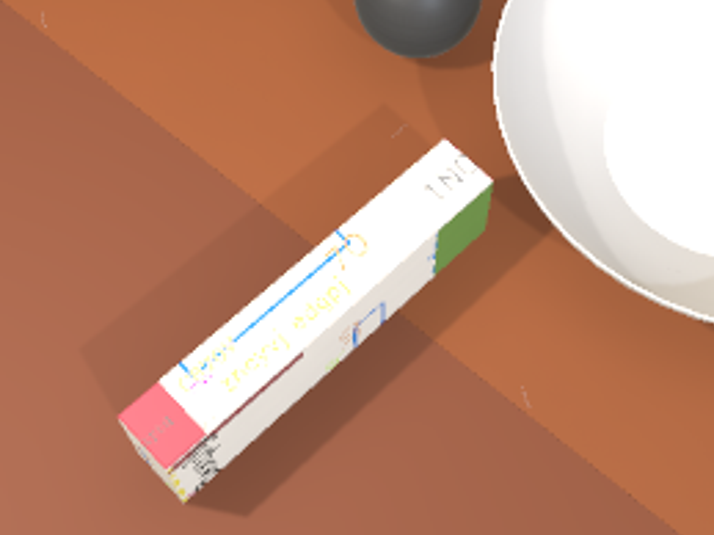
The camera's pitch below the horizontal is 65°.
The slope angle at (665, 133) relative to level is 0°.
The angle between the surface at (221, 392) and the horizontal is 1°.
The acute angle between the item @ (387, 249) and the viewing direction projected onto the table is 49°.
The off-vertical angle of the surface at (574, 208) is 47°.
